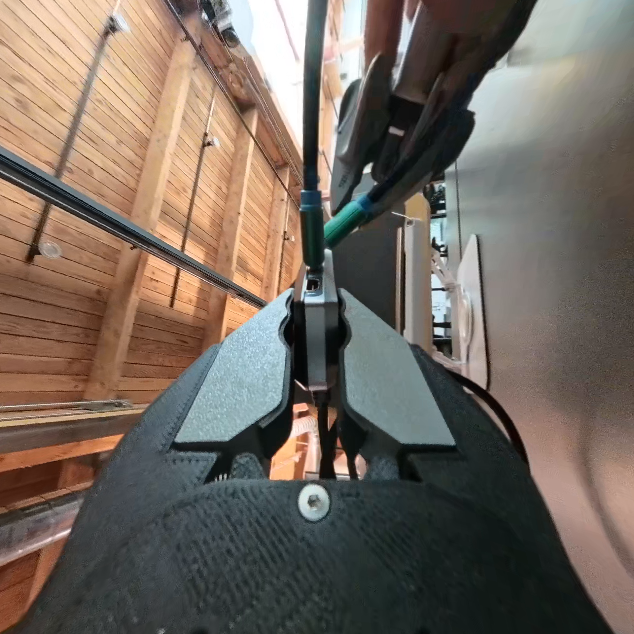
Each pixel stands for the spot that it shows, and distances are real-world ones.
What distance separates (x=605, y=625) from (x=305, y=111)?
145mm

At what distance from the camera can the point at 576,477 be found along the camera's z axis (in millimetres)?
155

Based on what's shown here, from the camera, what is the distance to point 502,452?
0.203ft

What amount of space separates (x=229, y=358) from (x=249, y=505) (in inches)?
1.86

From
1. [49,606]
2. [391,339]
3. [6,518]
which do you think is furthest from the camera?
[6,518]

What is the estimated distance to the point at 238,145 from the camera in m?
4.228

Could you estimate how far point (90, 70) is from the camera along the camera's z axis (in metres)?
2.308

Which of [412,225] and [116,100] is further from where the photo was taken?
[116,100]

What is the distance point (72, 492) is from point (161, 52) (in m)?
4.254

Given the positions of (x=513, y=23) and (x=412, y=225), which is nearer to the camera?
(x=513, y=23)

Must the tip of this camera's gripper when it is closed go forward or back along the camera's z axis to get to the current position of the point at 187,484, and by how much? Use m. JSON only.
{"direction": "back", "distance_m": 0.096}

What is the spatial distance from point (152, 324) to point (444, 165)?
10.677 ft

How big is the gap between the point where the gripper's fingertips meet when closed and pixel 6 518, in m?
2.124

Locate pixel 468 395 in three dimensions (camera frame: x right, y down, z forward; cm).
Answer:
(4.3, 2.2, 7.6)

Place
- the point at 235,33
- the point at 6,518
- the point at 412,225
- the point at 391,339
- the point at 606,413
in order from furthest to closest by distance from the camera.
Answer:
the point at 235,33, the point at 6,518, the point at 412,225, the point at 606,413, the point at 391,339

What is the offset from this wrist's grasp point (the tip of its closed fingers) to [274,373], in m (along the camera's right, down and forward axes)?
(-0.013, 0.032, -0.069)

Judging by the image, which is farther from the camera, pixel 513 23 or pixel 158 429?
pixel 513 23

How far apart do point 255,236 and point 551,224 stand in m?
4.959

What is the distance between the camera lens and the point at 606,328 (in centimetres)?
13.1

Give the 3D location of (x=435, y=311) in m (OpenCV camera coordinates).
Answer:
(1.089, -0.053, 2.447)

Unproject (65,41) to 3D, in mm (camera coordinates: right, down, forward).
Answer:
(-2031, -2228, 2148)

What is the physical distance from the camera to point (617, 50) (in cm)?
12.2

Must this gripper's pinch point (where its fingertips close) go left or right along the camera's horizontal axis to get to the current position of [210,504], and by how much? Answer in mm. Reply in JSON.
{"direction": "left", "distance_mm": 20}

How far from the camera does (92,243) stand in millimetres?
2320

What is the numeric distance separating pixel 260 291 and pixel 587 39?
4.941 m

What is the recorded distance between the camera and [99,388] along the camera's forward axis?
2205 millimetres

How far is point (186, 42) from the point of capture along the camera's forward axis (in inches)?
122.48
